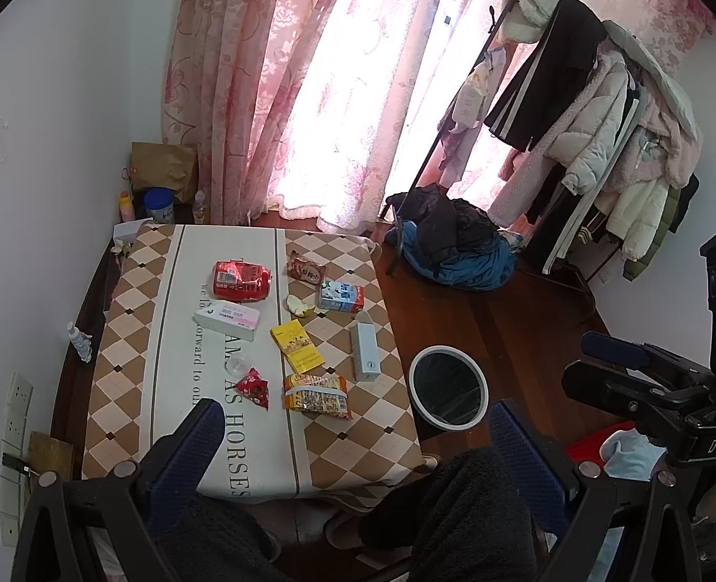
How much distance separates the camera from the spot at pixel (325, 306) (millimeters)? around 636 millimetres
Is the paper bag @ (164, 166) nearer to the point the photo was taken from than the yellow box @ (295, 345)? no
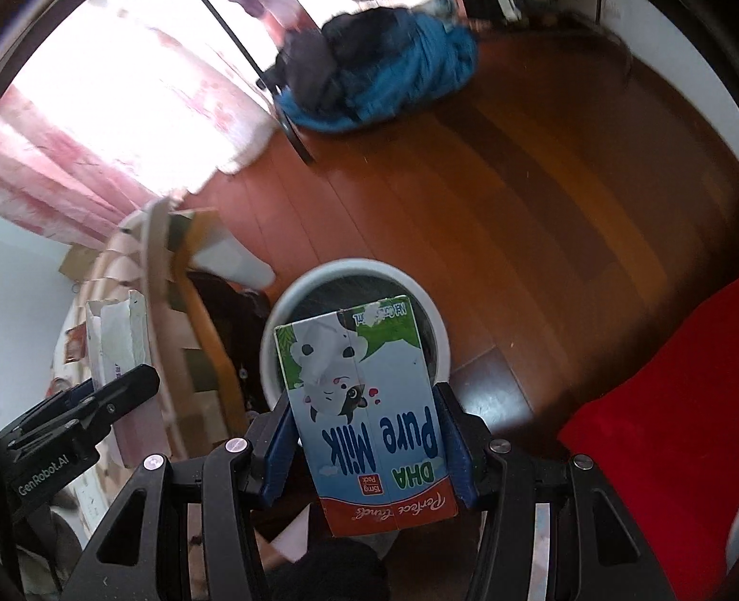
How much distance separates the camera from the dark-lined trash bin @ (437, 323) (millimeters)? around 323 millimetres
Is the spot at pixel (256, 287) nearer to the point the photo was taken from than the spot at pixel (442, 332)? no
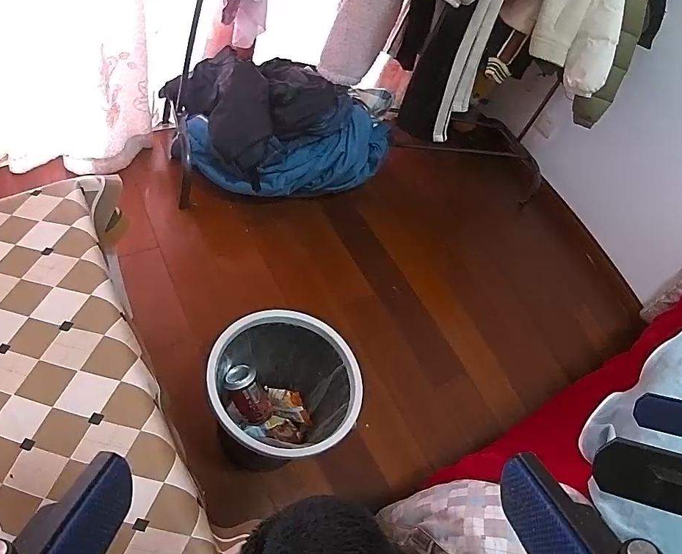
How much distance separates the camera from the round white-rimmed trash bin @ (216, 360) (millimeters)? around 670 millimetres
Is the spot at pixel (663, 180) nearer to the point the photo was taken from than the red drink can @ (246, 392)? no
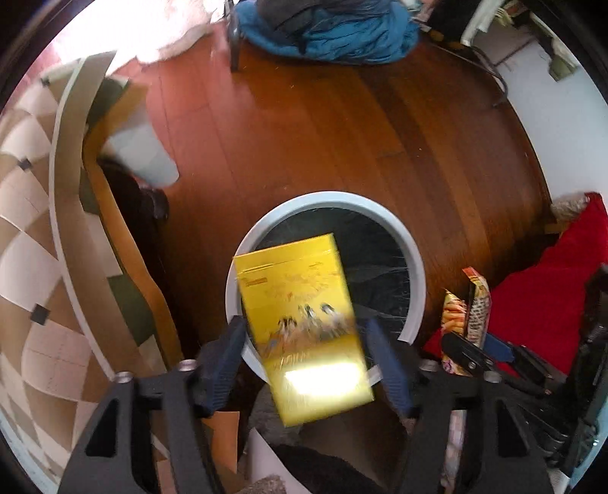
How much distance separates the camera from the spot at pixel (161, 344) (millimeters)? around 214 millimetres
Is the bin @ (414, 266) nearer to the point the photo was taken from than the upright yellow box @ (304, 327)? no
